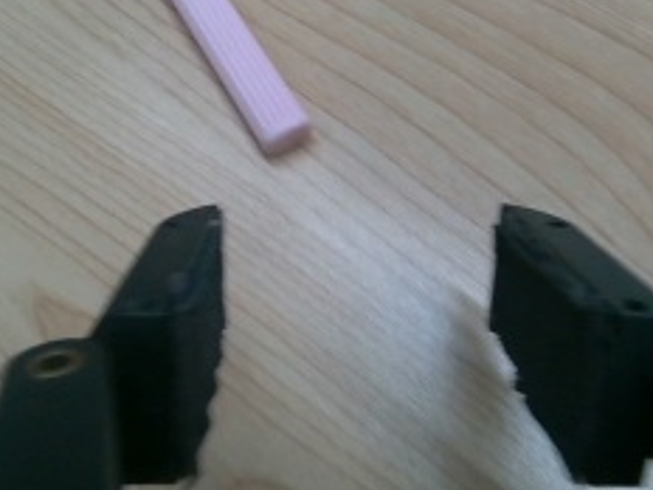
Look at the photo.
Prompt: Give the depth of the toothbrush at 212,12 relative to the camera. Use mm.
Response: roughly 152 mm

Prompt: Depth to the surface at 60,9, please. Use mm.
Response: roughly 162 mm

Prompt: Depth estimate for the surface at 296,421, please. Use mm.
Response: roughly 121 mm

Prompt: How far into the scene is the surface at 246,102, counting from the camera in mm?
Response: roughly 143 mm

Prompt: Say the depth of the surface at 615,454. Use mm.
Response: roughly 76 mm

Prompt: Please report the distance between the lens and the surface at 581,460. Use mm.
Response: roughly 77 mm

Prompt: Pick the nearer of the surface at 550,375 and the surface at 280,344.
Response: the surface at 550,375

